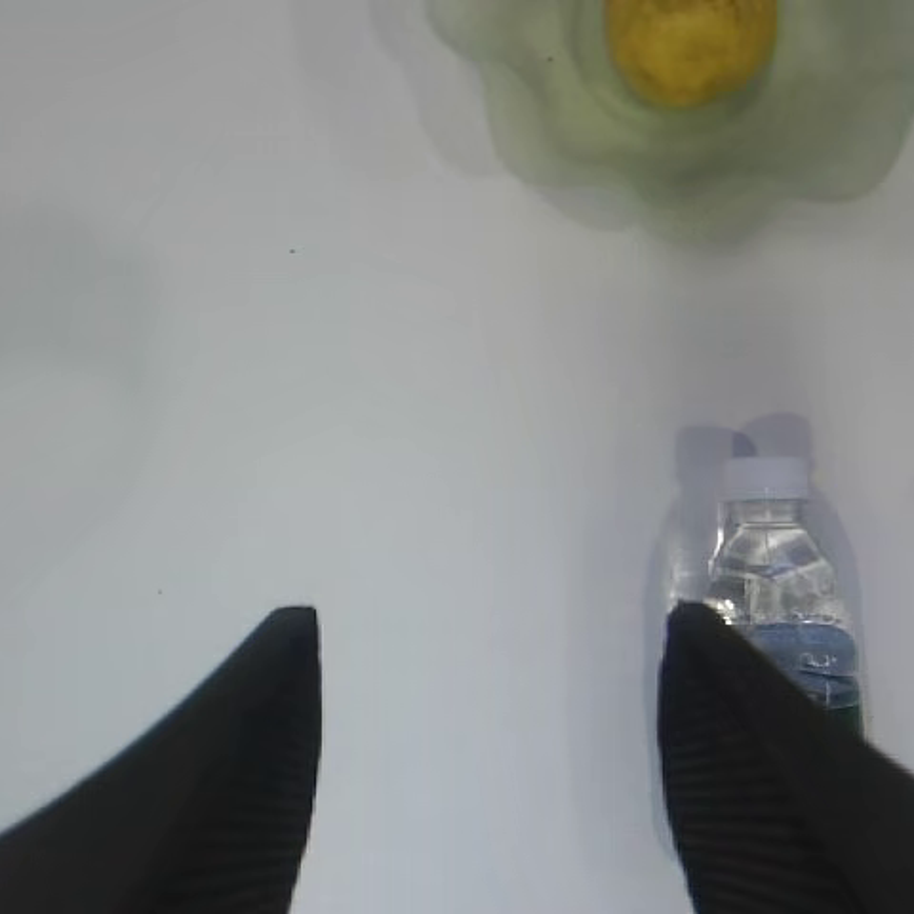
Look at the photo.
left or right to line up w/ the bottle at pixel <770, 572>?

right

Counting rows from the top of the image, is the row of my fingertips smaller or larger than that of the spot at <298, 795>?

smaller

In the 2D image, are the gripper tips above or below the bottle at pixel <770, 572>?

below

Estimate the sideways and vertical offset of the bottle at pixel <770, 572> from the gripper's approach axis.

11.2 centimeters right and 10.9 centimeters down

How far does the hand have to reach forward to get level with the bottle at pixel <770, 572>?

22.4 centimeters

